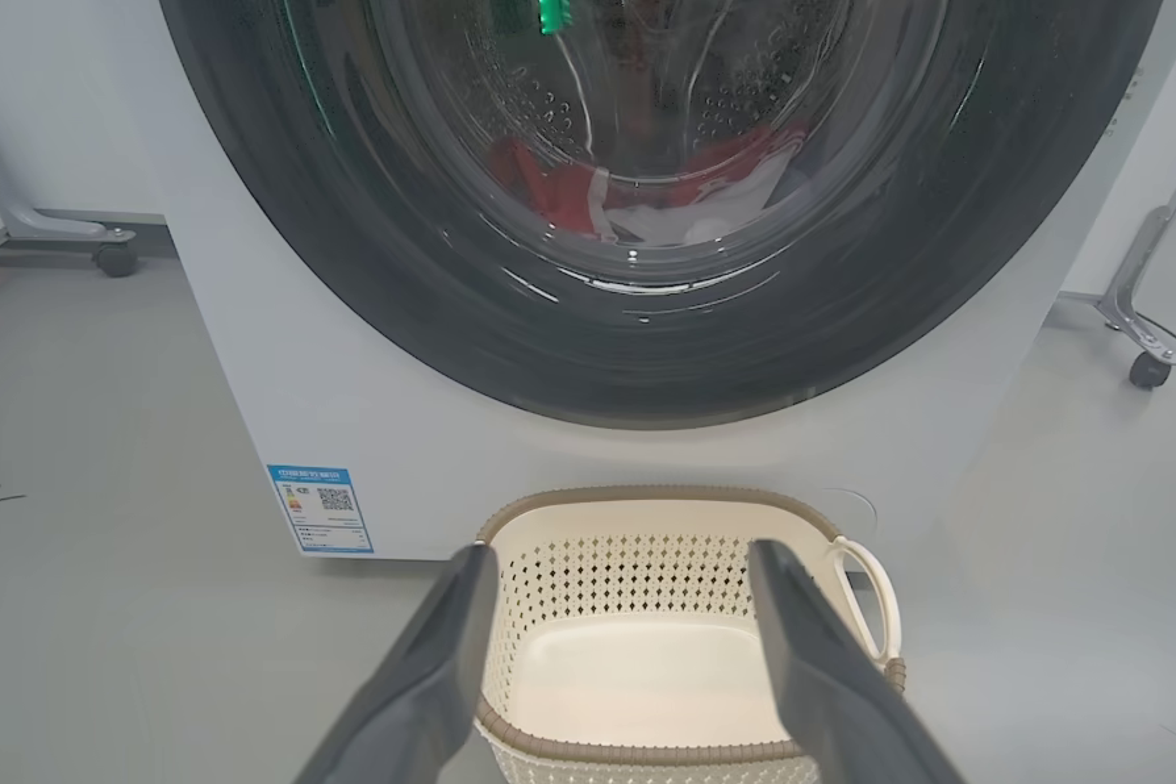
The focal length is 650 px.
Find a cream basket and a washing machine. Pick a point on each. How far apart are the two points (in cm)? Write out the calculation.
Cream basket: pixel (626, 708), depth ≈ 49.7 cm
Washing machine: pixel (620, 234), depth ≈ 41.5 cm
Gap across the image ≈ 33.4 cm
Depth gap = 49.7 - 41.5 = 8.2 cm
Straight-line distance = √(gap across the image² + depth gap²) = √(33.4² + 8.2²) = 34.4 cm
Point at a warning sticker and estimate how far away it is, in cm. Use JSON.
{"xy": [316, 488], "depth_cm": 49.7}
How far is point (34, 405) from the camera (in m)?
0.612
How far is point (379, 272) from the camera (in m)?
0.354
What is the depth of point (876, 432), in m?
0.473
